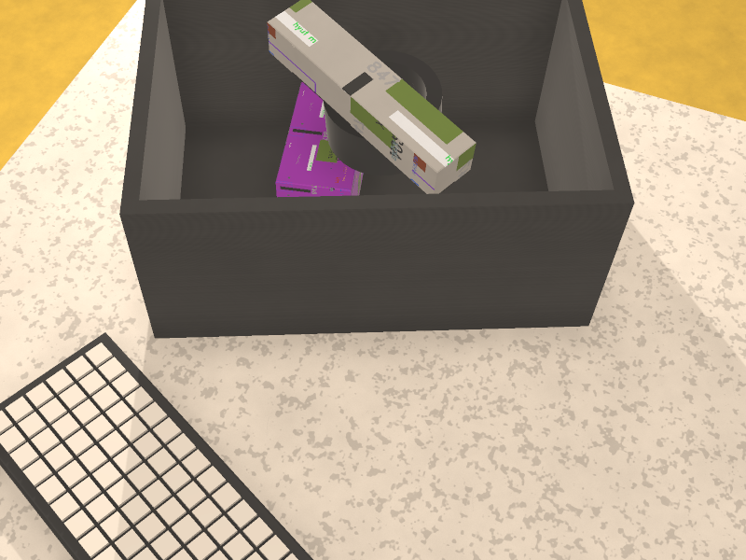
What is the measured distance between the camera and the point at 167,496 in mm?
770

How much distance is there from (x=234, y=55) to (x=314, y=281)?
0.844ft

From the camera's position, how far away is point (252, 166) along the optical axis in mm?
984

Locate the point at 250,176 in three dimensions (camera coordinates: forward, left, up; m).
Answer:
(0.976, 0.119, 0.100)

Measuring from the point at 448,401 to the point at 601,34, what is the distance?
5.776ft

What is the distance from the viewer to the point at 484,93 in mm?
994

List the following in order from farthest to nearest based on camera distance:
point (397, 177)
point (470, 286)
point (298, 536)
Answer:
1. point (397, 177)
2. point (470, 286)
3. point (298, 536)

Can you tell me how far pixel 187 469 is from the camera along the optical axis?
0.786 meters

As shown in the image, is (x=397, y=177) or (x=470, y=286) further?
(x=397, y=177)

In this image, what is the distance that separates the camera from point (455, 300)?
84.5cm

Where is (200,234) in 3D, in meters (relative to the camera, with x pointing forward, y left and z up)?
(0.756, 0.130, 0.034)

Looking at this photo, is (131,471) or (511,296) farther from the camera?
(511,296)

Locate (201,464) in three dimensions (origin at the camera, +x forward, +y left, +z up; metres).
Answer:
(0.786, 0.133, -0.144)

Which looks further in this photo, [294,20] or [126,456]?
[294,20]

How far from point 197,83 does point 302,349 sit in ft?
0.940

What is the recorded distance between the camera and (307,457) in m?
0.810

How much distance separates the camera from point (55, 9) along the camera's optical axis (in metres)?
2.391

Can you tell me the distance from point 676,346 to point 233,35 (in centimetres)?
48.4

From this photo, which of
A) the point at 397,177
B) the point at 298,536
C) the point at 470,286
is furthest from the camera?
the point at 397,177

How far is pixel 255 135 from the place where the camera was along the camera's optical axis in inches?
39.66

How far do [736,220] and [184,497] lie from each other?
1.883 feet

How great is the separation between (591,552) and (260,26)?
0.532 metres

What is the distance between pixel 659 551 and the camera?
77.2 cm
